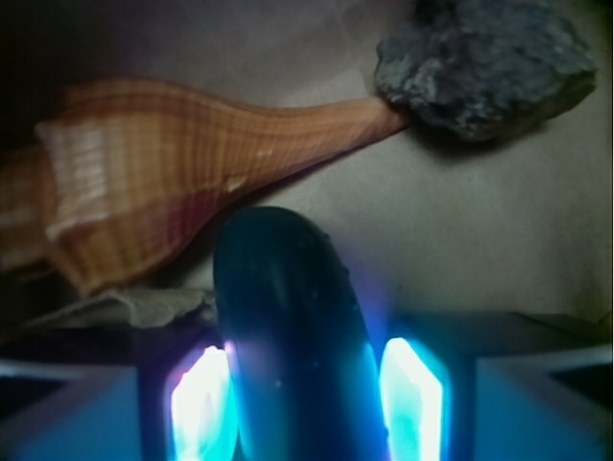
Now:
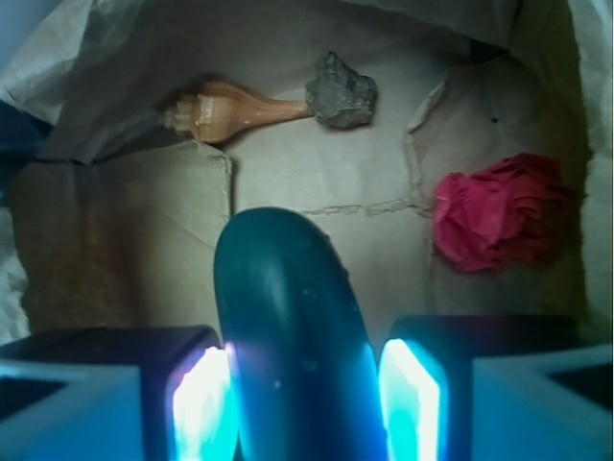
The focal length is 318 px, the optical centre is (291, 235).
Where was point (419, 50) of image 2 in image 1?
out of view
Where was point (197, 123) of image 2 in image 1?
[54, 233]
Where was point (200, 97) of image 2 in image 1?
[49, 134]
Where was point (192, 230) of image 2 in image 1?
out of view
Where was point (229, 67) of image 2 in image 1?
[141, 40]
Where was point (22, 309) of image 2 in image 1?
out of view
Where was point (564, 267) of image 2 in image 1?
out of view
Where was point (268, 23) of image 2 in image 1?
out of view
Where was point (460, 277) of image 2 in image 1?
out of view
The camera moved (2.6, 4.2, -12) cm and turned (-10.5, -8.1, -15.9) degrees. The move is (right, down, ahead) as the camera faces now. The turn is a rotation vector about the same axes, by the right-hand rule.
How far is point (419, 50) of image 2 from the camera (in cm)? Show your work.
Same point in image 1: out of view, so can't triangulate
Depth ≈ 16.1 cm
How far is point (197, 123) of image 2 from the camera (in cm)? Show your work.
Same point in image 1: (54, 233)
Lens distortion: too large to triangulate
Depth ≈ 16.1 cm
